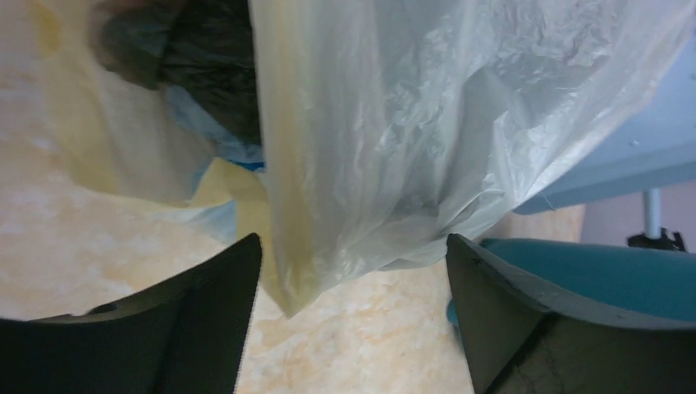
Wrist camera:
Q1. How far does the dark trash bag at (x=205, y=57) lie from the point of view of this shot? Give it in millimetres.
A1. 192 mm

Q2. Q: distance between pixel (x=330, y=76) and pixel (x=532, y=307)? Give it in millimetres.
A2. 88 mm

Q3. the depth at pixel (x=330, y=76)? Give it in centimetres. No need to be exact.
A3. 12 cm

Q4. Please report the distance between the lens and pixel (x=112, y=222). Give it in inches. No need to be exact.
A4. 9 in

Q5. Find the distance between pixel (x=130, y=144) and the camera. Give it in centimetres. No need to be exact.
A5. 23 cm

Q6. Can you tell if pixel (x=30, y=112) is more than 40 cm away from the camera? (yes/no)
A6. No

